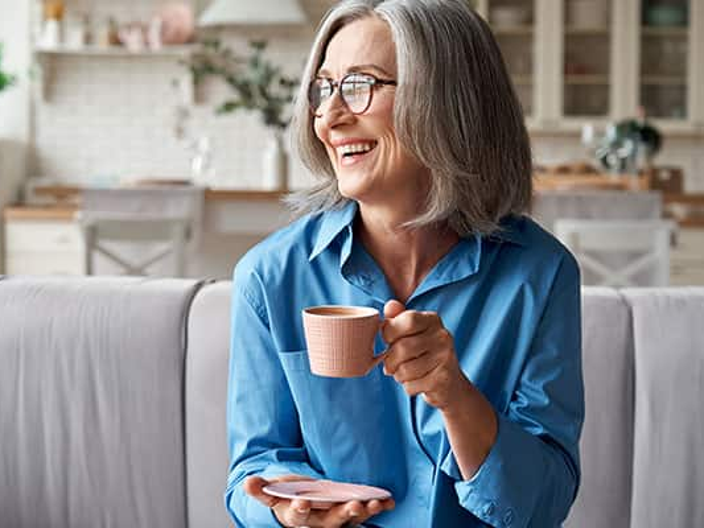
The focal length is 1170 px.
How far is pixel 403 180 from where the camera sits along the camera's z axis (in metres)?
1.29

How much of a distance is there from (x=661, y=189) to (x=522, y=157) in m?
5.09

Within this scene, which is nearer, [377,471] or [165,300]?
[377,471]

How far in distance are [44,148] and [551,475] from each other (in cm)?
615

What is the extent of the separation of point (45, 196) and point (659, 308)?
17.9 ft

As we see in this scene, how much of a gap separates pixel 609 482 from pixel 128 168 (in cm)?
561

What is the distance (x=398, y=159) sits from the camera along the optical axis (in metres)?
1.27

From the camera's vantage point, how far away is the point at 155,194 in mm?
4478

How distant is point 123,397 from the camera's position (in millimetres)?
1767

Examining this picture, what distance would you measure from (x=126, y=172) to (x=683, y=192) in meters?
3.23

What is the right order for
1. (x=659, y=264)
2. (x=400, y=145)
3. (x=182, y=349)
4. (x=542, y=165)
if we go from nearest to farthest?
1. (x=400, y=145)
2. (x=182, y=349)
3. (x=659, y=264)
4. (x=542, y=165)

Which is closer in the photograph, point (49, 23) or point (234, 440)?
point (234, 440)

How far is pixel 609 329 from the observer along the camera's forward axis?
1.72m

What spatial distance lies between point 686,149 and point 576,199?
265 cm

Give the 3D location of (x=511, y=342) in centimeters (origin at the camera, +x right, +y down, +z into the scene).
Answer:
(18, 9, 129)

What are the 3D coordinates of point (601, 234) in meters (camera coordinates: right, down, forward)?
(0.90, -0.11, 4.27)

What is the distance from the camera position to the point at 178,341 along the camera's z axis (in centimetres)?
178

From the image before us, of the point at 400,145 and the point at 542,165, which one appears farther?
the point at 542,165

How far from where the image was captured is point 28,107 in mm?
6854

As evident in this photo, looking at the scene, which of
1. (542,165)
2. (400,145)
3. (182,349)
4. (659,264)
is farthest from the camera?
(542,165)

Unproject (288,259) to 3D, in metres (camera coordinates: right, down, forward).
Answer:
(-0.07, -0.01, 1.37)

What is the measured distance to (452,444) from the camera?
1.17m

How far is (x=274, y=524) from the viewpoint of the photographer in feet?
4.07
